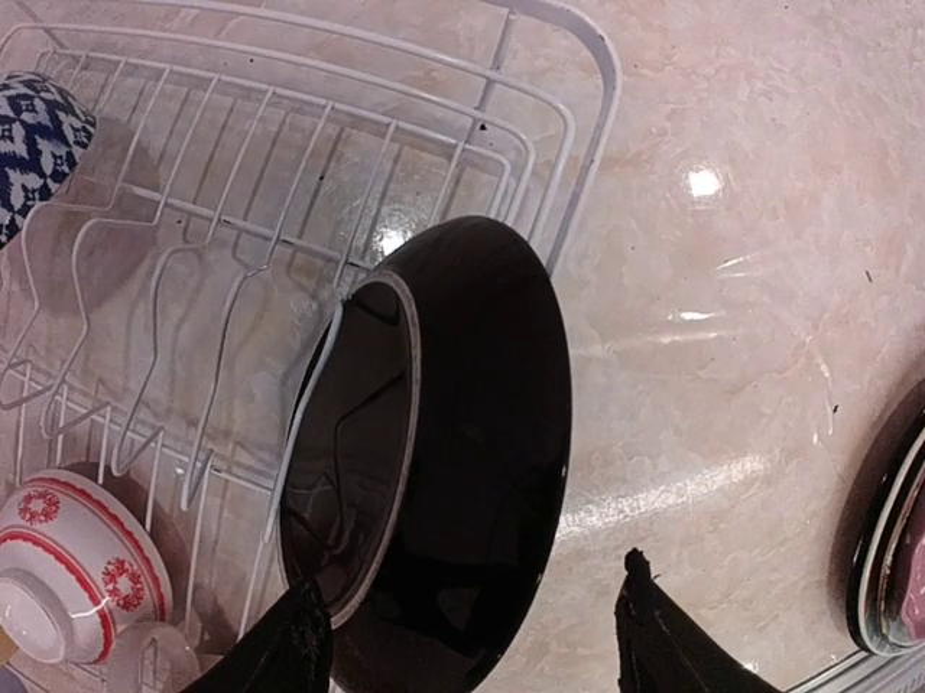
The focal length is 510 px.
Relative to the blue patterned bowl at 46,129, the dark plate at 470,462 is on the right in the image.
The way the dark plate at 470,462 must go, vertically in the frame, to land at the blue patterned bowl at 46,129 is up.
